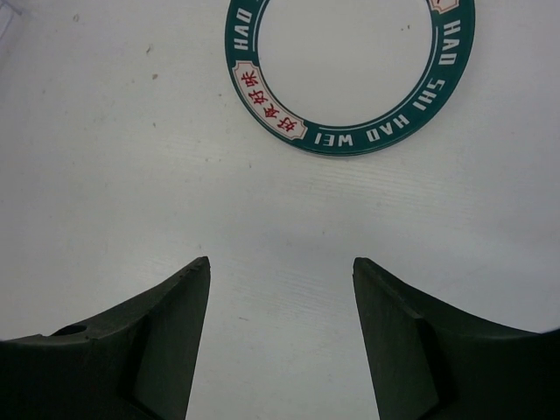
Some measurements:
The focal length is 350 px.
Q1. What depth would a depth sensor at the camera report for the surface at (x=1, y=336) (inches)? Answer in a sentence.
A1. The z-distance from the camera to the surface at (x=1, y=336) is 15.1 in.

Q2. How far is the surface at (x=415, y=117) from where the picture was taken (inches)? Answer in a sentence.
A2. Relative to the camera, the surface at (x=415, y=117) sits at a depth of 10.7 in.

Q3. At what distance from the camera does the surface at (x=453, y=74) appear (inches)? Answer in a sentence.
A3. The scene depth at the surface at (x=453, y=74) is 10.4 in.

Q4. Please tell me the depth of the surface at (x=298, y=269) as seen from the camera. I need it in inches. Answer in a sentence.
A4. The surface at (x=298, y=269) sits 12.6 in from the camera.

